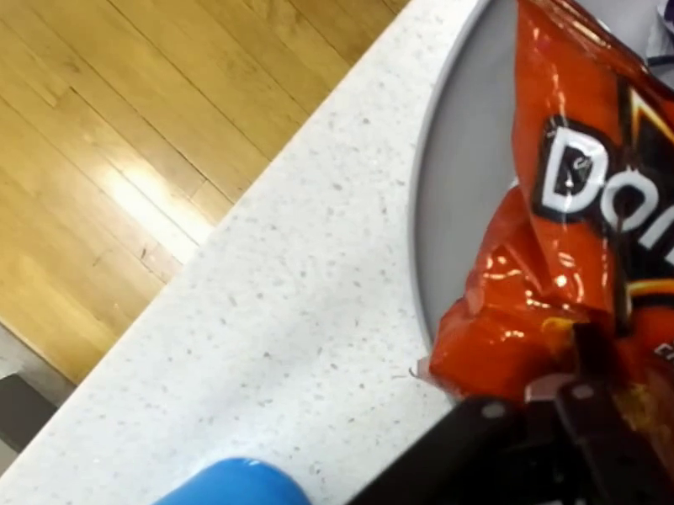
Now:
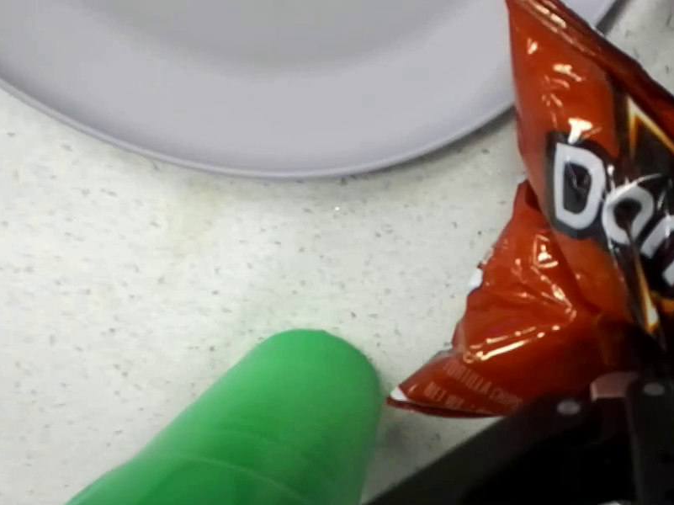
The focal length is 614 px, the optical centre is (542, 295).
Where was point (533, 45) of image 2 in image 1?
moved
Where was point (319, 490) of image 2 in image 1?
out of view
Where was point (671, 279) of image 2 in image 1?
moved
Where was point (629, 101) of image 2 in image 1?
moved
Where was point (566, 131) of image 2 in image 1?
moved
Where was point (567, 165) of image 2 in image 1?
moved
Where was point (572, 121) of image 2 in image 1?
moved
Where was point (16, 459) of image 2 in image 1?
out of view
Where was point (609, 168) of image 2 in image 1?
moved
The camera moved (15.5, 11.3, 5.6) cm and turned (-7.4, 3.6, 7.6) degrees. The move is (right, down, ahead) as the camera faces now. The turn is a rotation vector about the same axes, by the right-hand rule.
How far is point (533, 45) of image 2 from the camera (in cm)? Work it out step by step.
Match in image 1: it moved, so can't triangulate
Depth by eye ≈ 14.1 cm
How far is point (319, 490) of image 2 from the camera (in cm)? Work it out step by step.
Match in image 1: out of view, so can't triangulate
Depth by eye ≈ 18.1 cm
